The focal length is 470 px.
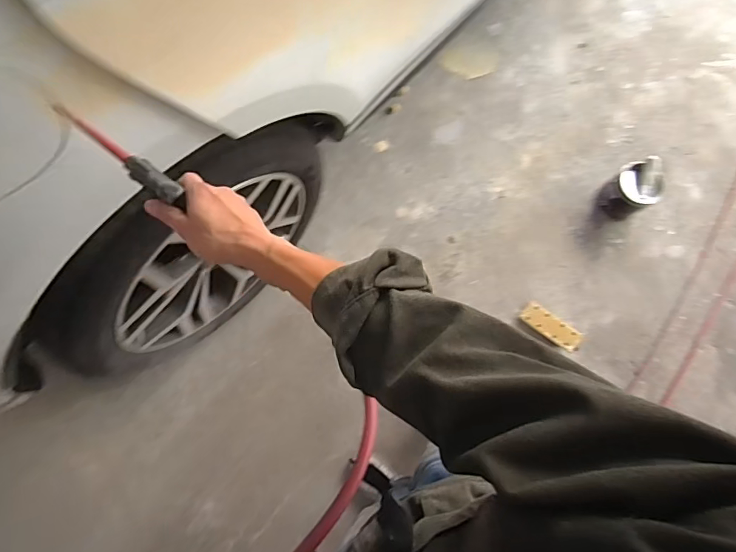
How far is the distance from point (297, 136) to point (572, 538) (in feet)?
3.22

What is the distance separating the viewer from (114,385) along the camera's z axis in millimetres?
1455

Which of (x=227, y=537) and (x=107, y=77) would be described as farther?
(x=227, y=537)

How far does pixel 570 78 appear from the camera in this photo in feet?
5.37

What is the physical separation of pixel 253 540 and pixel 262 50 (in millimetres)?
1276

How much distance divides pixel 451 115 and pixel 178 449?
137.0cm

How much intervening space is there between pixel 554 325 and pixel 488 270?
0.28 meters

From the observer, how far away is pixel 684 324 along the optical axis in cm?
144.2

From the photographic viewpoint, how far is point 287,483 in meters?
1.41

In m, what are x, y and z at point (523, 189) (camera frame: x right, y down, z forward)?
(0.541, -0.301, 1.568)

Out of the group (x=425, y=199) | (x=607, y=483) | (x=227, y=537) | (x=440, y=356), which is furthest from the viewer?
(x=425, y=199)

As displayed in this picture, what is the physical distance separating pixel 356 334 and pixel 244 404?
1196mm

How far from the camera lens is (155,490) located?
141.4 centimetres

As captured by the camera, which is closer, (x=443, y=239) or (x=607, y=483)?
(x=607, y=483)

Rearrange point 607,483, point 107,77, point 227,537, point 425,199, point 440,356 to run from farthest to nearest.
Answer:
point 425,199, point 227,537, point 107,77, point 440,356, point 607,483

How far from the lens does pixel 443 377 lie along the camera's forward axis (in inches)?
12.71

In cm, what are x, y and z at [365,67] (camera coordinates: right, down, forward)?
(-0.2, -45.5, 101.8)

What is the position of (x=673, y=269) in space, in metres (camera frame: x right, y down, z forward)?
(1.050, -0.024, 1.501)

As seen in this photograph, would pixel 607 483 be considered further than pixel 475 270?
No

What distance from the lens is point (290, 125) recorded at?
102.1cm

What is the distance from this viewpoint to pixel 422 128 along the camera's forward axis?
5.324 feet

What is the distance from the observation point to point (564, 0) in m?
1.68

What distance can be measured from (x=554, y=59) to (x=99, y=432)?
6.237 feet
